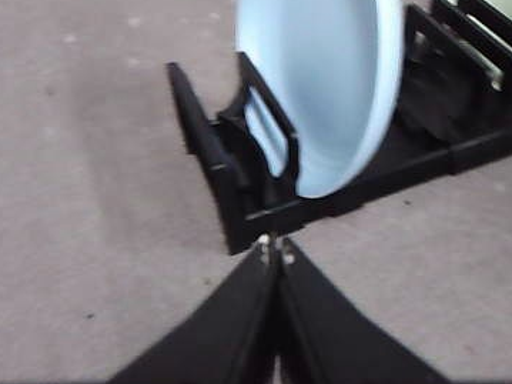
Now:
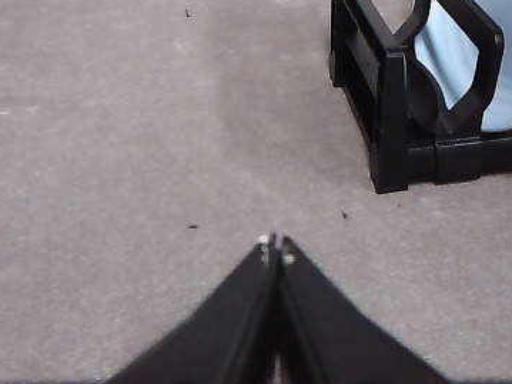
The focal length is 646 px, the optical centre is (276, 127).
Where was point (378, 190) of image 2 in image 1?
[231, 252]
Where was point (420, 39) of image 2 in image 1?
[248, 107]
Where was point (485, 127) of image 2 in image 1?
[300, 194]
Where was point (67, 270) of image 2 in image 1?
out of view
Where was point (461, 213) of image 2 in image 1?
hidden
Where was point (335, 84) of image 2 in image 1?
[188, 153]
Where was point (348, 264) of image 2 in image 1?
hidden
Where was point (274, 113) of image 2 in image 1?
[141, 191]
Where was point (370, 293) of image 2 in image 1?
hidden
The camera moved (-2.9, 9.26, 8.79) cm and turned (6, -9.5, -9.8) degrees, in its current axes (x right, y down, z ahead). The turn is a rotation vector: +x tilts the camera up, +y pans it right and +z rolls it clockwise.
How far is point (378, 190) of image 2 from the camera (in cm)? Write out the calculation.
Same point in image 1: (231, 252)
Lens distortion: small
With the camera's turn undone = (231, 252) rotated by (-6, 9.5, 9.8) degrees = (311, 323)
Shift in y = 323 - 190 = 133 px
Pixels from centre = 323 - 127 = 196 px
Depth = (focal length * move down - pixels from centre * move ahead) / shift = (646 * 9.26 - 196 * 8.79) / 133 = (5981.96 - 1722.84) / 133 = 4259.12 / 133 = 32.0 cm
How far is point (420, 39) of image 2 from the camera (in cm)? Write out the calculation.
Same point in image 1: (248, 107)
Lens distortion: small
With the camera's turn undone = (248, 107) rotated by (-6, 9.5, 9.8) degrees = (353, 179)
Shift in y = 179 - 39 = 140 px
Pixels from centre = 179 - 127 = 52 px
Depth = (focal length * move down - pixels from centre * move ahead) / shift = (646 * 9.26 - 52 * 8.79) / 140 = (5981.96 - 457.08) / 140 = 5524.88 / 140 = 39.5 cm
